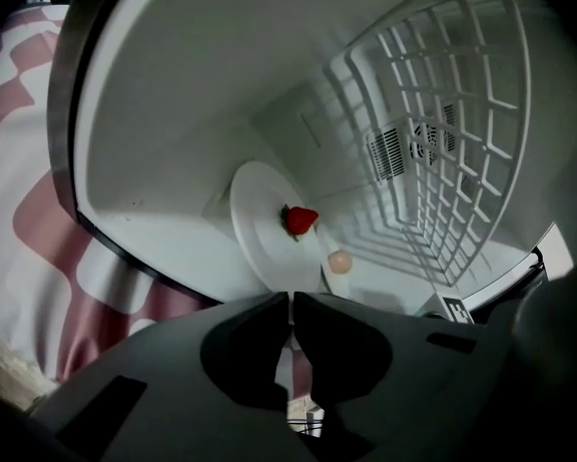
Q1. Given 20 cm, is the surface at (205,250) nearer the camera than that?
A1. yes

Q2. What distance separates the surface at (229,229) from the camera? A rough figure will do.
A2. 10 cm

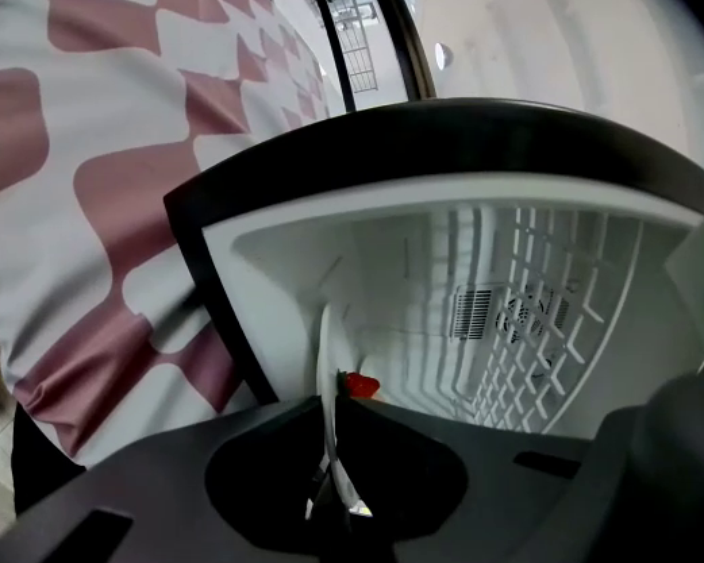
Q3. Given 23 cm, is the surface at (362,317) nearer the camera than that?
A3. no

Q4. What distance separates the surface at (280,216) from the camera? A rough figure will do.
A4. 7 cm

